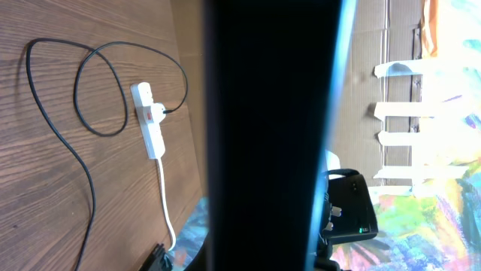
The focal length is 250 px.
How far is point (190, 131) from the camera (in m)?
0.980
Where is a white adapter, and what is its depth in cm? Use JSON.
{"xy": [151, 115], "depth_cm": 61.9}
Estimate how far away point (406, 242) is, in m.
0.986
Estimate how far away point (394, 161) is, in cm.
91.1
